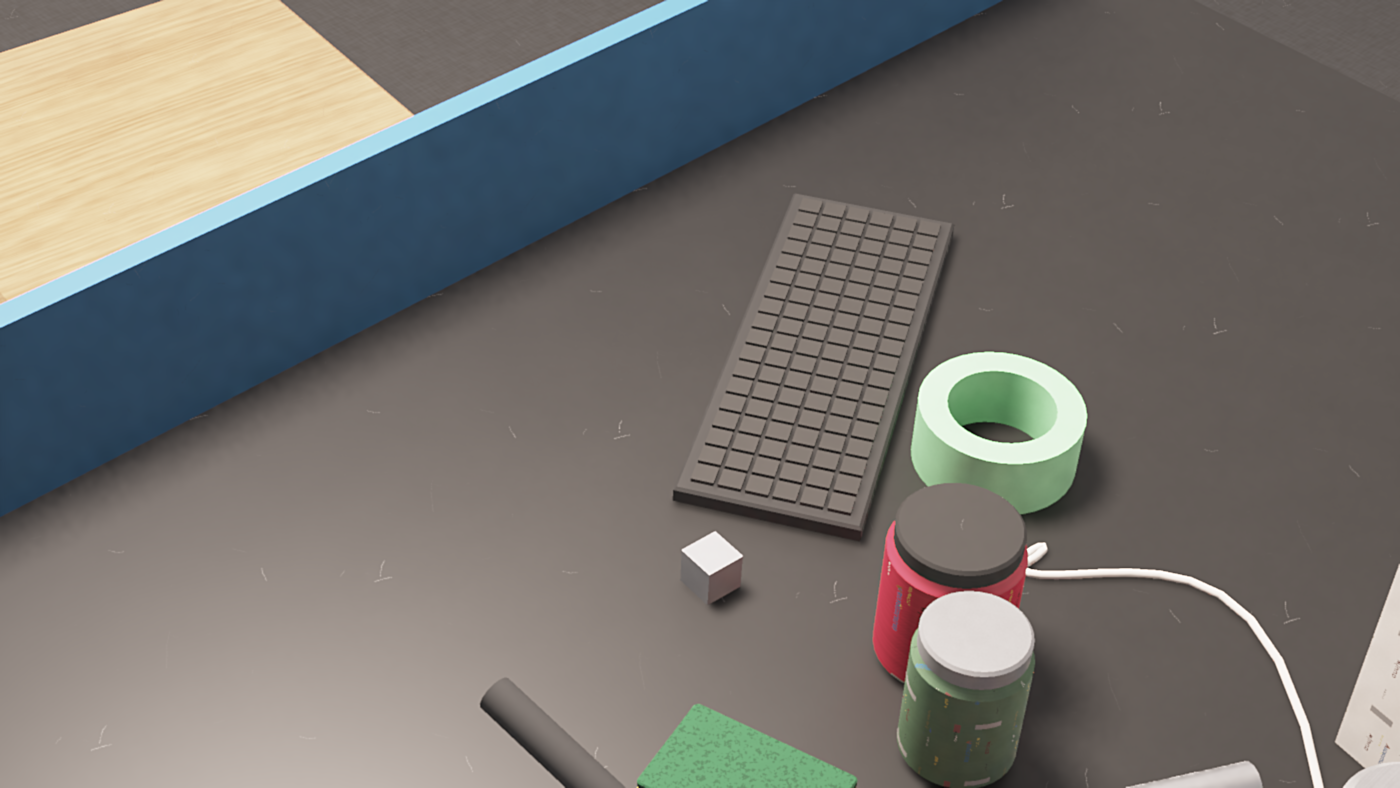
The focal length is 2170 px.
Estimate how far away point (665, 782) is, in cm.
124.2
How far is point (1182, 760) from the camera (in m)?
1.32
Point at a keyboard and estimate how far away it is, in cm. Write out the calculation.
Pixel: (818, 369)
Edge pixels: (735, 338), (905, 390)
Span in the image = sqrt((905 - 735)^2 + (390 - 338)^2) = 178 px
Actual span ≈ 13.0 cm
Distance from the camera = focal length * actual span / span in the image = 2170 * 13.0 / 178 = 158.5 cm
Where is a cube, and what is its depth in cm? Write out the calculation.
Pixel: (711, 568)
Edge pixels: (684, 583), (738, 552)
Span in the image = sqrt((738 - 684)^2 + (583 - 552)^2) = 62 px
Actual span ≈ 4.1 cm
Distance from the camera = focal length * actual span / span in the image = 2170 * 4.1 / 62 = 143.5 cm
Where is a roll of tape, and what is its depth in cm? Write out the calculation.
Pixel: (1008, 403)
Edge pixels: (917, 412), (1080, 448)
Span in the image = sqrt((1080 - 917)^2 + (448 - 412)^2) = 167 px
Actual span ≈ 11.2 cm
Distance from the camera = focal length * actual span / span in the image = 2170 * 11.2 / 167 = 145.5 cm
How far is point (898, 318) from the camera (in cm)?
160.4
